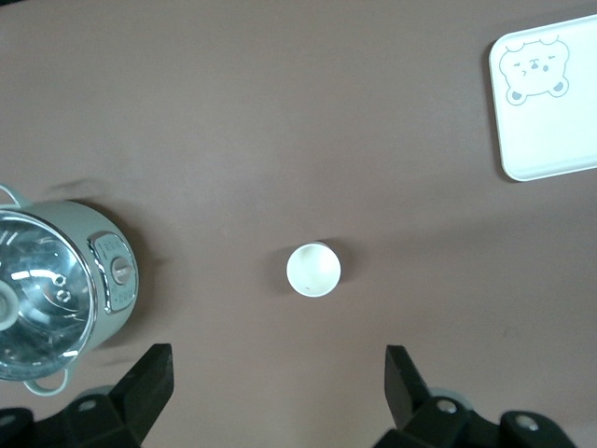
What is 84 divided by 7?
Twelve

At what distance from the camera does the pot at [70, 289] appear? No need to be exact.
0.53 meters

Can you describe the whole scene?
A few pale items are spread out on a plain greyish surface seen from above. A lidded pot with a control knob is on the left, a small round white item is near the middle, and a white tray with a bear drawing is at the upper right. Two black gripper fingers reach in from the bottom.

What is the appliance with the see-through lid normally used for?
It is normally used for cooking or heating food.

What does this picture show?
It shows a pale pot with a clear lid, a small round white object and a white tray with a bear face on a plain surface, with black gripper parts at the bottom edge.

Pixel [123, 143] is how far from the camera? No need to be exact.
0.59 meters

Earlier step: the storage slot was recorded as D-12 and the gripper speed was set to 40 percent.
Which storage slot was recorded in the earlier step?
The recorded storage slot was D-12.

